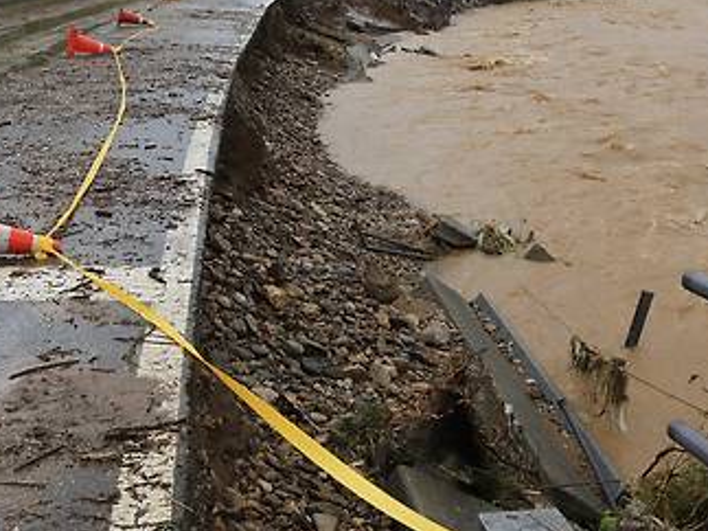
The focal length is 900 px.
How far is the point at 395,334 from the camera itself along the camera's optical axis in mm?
6013

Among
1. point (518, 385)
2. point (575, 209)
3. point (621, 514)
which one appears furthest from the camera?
point (575, 209)

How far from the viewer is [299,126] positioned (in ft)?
41.1

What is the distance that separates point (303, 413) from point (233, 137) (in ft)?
14.5

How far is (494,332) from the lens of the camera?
6395mm

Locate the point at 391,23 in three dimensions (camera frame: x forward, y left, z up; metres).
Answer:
(28.03, -1.20, 7.59)

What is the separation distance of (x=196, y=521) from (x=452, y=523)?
1.20 meters

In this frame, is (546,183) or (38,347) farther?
(546,183)

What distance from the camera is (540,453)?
175 inches

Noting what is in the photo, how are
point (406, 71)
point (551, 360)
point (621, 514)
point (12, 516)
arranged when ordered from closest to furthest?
point (12, 516) → point (621, 514) → point (551, 360) → point (406, 71)

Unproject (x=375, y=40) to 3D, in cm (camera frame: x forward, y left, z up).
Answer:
(2444, -62, 612)

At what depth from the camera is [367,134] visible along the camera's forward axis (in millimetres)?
13550

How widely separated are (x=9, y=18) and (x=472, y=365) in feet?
56.2

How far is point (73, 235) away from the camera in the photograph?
530 centimetres

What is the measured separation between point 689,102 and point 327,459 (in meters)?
16.1

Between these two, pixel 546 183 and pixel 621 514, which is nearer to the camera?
pixel 621 514

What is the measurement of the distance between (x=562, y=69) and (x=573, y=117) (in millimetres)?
6561

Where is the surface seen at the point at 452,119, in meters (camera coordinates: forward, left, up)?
(15.05, -1.68, 2.46)

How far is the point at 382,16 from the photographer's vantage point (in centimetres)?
2830

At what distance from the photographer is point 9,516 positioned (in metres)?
2.82

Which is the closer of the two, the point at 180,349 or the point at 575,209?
the point at 180,349

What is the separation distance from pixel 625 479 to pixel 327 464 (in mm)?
2459

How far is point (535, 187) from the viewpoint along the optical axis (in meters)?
11.1
